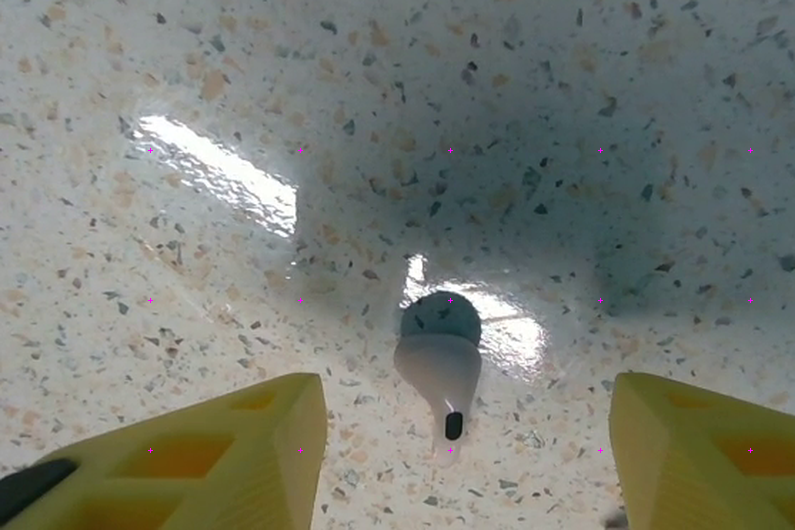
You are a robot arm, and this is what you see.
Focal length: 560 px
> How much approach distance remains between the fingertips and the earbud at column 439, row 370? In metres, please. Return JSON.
{"answer_m": 0.010}
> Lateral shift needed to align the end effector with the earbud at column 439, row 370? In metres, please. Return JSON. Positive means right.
{"right_m": -0.005}
